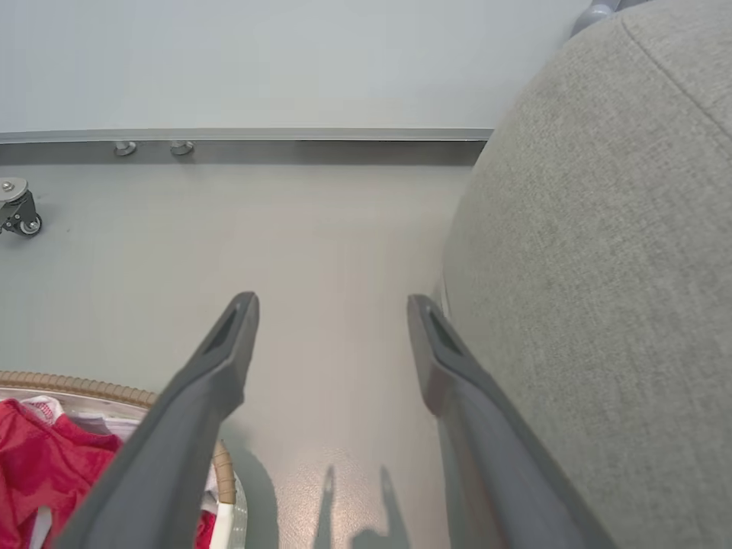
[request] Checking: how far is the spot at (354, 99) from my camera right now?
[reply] Close to 504 mm.
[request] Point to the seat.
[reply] (632, 229)
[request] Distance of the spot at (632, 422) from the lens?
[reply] Roughly 133 mm from the viewpoint.
